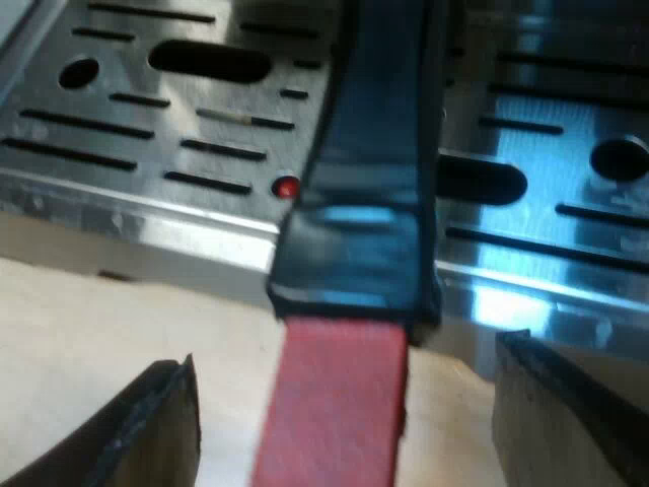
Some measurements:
(1) Find which of the surface at <198, 53> and the handle at <370, 152> lies farther from the camera.
Solution: surface at <198, 53>
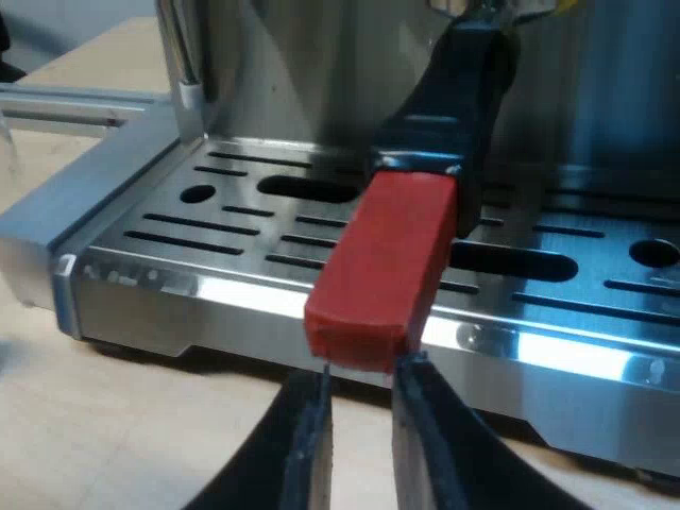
(2) Find which of the handle at <451, 96> and the surface at <171, 389> lies farther from the camera.
Solution: surface at <171, 389>
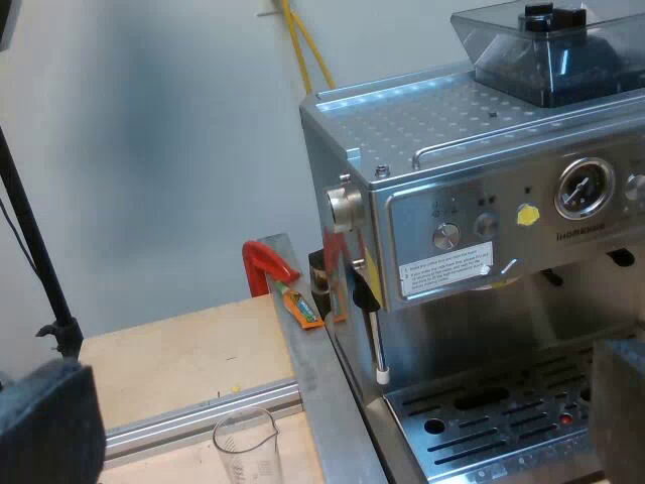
(3) Find which of the surface at <90, 458> and the espresso machine at <454, 131> lies farther from the camera.
Solution: espresso machine at <454, 131>
